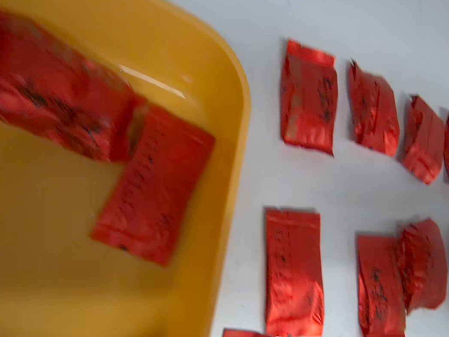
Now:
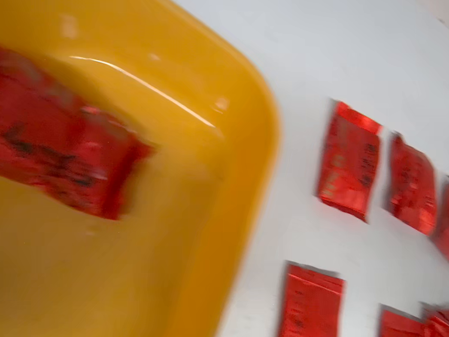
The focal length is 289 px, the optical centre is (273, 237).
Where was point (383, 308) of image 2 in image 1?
[357, 234]
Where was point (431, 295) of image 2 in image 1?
[401, 212]
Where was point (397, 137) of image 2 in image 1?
[352, 65]
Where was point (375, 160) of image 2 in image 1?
[333, 93]
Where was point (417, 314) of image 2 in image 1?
[391, 231]
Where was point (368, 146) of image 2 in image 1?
[325, 81]
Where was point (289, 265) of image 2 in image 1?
[266, 209]
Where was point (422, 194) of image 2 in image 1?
[383, 118]
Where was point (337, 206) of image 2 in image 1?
[302, 146]
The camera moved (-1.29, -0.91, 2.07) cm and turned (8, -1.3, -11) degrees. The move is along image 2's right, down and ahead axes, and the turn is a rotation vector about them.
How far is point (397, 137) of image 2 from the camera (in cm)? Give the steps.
Same point in image 1: (352, 65)
Lens distortion: small, but non-square pixels can throw off triangulation
Estimated depth ≈ 31.5 cm
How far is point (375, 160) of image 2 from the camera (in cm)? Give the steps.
Same point in image 1: (333, 93)
Lens distortion: small, but non-square pixels can throw off triangulation
Estimated depth ≈ 28.3 cm
